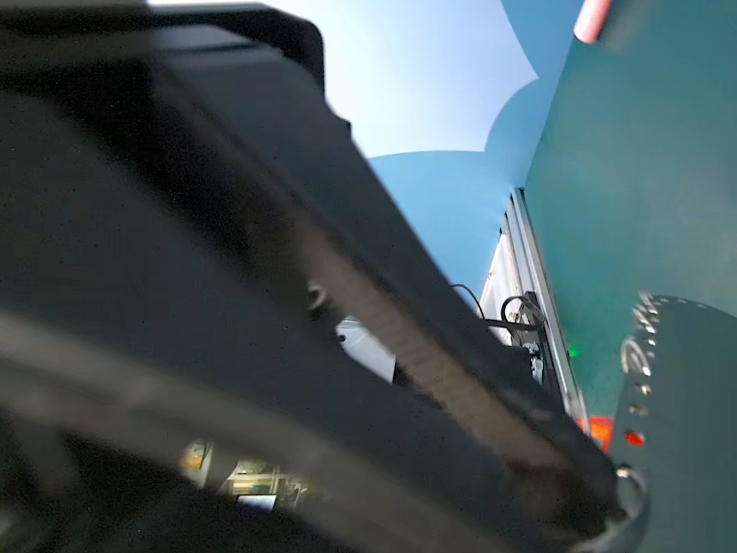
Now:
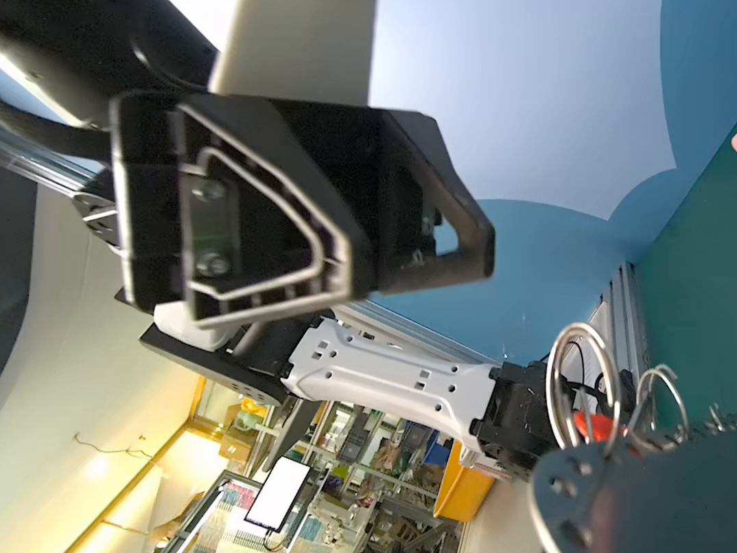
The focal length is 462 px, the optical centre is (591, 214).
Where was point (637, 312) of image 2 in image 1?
[531, 236]
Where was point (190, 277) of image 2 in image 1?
moved
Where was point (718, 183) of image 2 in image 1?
[576, 80]
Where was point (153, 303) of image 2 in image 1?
moved
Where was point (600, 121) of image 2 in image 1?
[442, 46]
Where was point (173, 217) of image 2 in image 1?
moved
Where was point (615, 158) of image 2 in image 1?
[472, 82]
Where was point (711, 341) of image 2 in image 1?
[593, 234]
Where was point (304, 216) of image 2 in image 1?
moved
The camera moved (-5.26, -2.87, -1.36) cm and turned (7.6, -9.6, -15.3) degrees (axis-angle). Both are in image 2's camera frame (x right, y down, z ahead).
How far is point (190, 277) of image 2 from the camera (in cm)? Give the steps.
Match in image 1: it moved, so can't triangulate
Estimated depth ≈ 12.2 cm
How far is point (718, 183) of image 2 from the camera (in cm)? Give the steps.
Match in image 1: (576, 80)
Lens distortion: small, but non-square pixels can throw off triangulation
Estimated depth ≈ 57.2 cm
